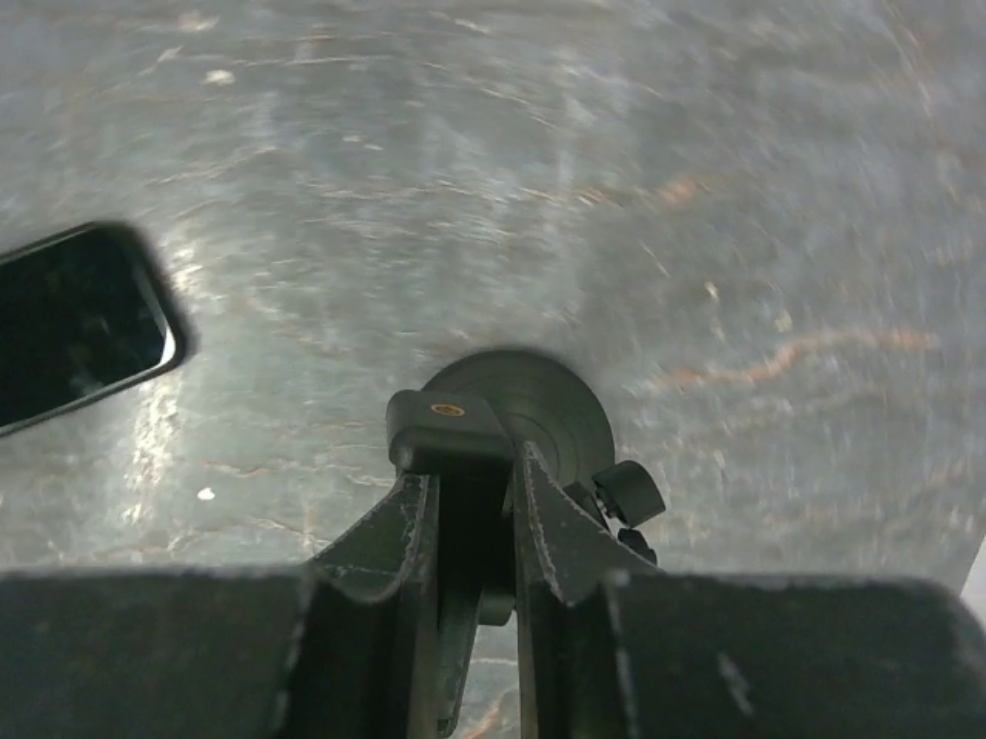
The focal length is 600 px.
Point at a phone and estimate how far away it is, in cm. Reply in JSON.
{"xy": [94, 324], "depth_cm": 27.8}
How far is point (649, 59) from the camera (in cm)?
30.1
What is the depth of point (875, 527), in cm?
36.7
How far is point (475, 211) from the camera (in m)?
0.303
